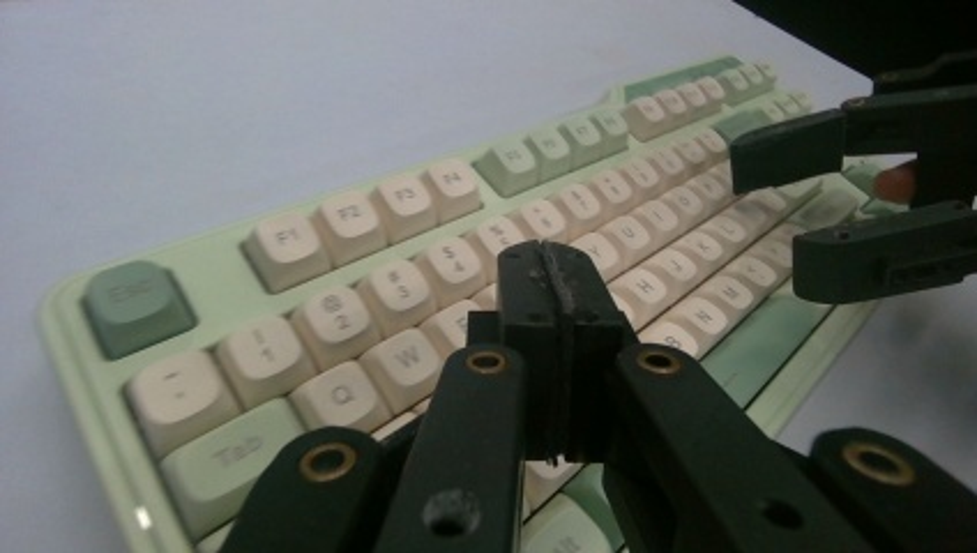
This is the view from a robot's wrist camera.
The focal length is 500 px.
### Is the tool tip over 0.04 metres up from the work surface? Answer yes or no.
Yes.

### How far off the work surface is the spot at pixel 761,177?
Roughly 0.047 metres.

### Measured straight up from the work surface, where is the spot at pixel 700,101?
Roughly 0.038 metres.

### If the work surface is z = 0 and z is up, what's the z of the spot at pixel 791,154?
Roughly 0.058 metres.

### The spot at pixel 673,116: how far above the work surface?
Roughly 0.036 metres.

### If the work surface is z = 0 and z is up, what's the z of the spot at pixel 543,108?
Roughly 0.000 metres.

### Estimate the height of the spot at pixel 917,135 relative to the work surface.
Roughly 0.078 metres.

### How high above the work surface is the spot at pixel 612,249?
Roughly 0.032 metres.

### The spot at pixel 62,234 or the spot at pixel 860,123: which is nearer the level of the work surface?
The spot at pixel 62,234.

